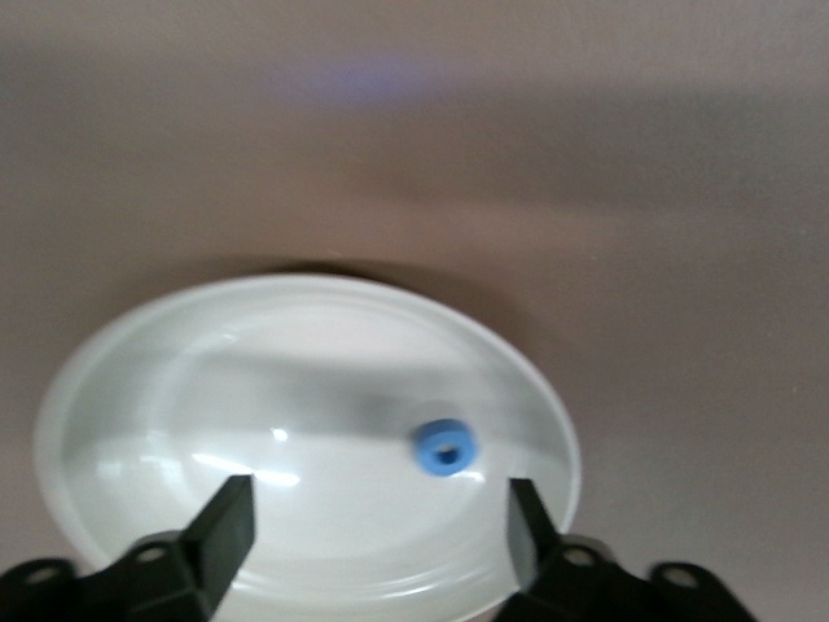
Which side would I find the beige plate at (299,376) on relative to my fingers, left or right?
left
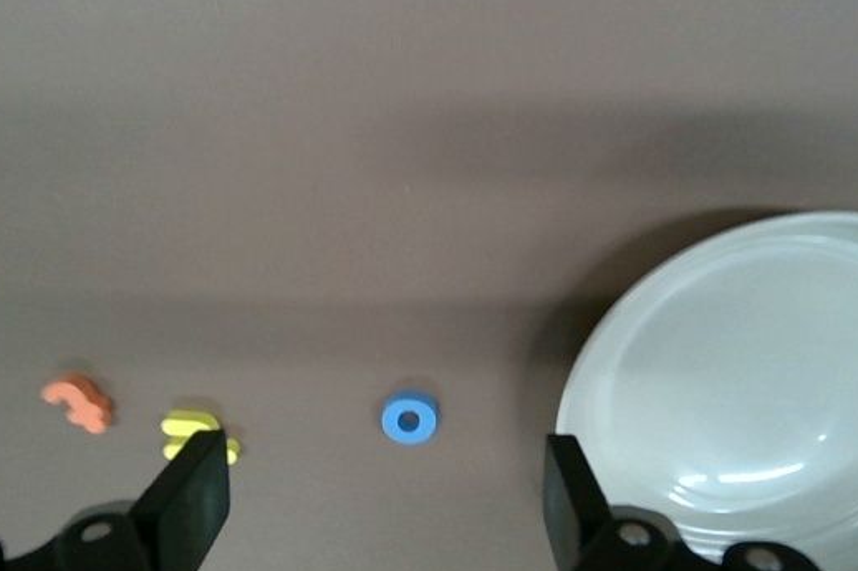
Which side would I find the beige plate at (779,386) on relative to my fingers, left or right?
right
